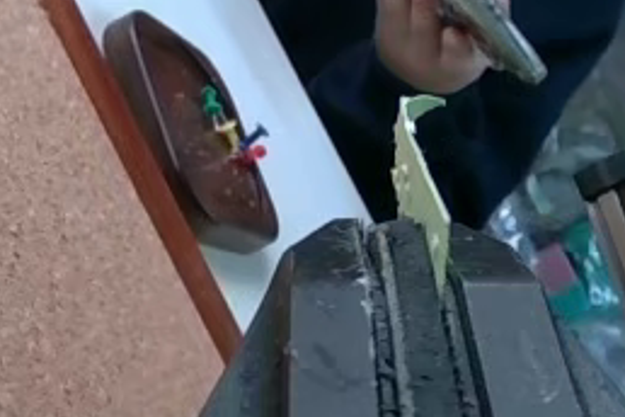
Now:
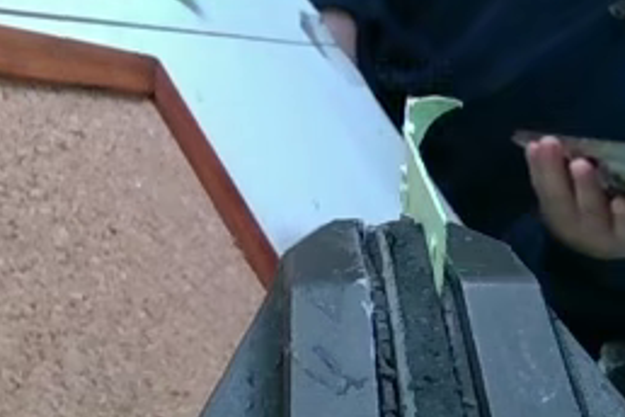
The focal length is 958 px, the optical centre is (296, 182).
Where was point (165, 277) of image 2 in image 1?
out of view
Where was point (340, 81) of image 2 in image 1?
out of view
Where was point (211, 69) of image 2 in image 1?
out of view
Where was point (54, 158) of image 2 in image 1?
out of view
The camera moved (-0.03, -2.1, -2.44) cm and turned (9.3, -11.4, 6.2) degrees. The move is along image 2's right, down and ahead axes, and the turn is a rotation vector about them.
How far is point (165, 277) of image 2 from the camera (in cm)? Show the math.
Same point in image 1: out of view, so can't triangulate
Estimated depth ≈ 26.7 cm
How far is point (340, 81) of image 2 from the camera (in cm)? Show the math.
Same point in image 1: out of view, so can't triangulate
Estimated depth ≈ 62.5 cm
